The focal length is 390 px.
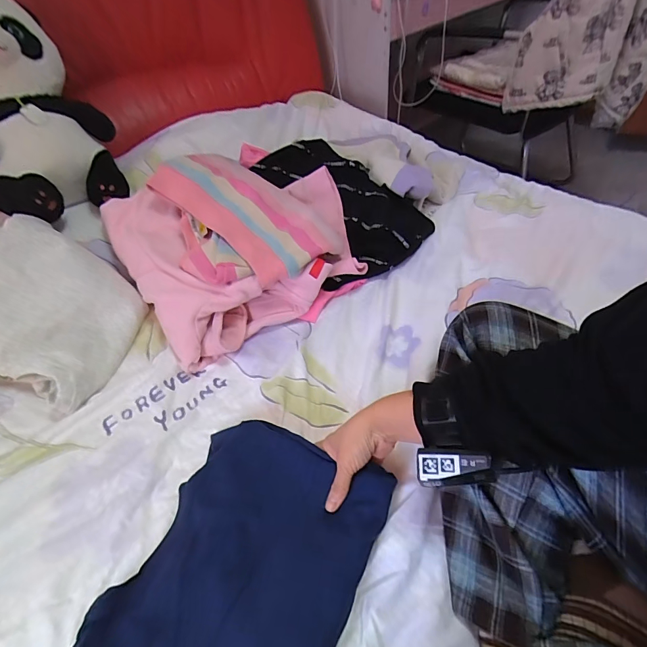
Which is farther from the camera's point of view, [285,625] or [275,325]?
[275,325]

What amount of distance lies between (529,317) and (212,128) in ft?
2.765

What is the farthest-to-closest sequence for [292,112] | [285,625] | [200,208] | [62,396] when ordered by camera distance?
1. [292,112]
2. [200,208]
3. [62,396]
4. [285,625]

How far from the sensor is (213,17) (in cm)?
112.8

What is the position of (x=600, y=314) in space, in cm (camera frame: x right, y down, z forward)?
(22.5, -0.7, 31.7)

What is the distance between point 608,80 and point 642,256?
0.709 m

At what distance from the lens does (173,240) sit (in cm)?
70.6

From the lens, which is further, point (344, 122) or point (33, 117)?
point (344, 122)

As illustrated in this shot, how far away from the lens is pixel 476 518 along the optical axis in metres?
0.415

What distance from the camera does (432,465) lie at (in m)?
0.369

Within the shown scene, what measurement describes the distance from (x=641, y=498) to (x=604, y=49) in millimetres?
1196

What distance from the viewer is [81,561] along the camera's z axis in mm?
447

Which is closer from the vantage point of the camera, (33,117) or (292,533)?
(292,533)

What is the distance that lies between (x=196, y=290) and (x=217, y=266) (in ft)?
0.168

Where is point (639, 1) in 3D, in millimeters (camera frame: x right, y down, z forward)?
(871, -887, 1073)

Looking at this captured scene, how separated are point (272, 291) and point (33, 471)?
1.372 ft

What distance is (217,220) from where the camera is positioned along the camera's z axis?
2.203 ft

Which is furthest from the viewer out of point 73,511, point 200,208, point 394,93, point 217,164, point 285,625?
point 394,93

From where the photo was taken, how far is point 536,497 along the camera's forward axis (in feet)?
1.221

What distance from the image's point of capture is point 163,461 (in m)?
0.525

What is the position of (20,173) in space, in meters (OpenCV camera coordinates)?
(-0.544, -0.269, 0.700)

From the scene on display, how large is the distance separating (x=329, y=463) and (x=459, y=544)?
16.0cm

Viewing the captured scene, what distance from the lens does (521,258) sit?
71.2cm
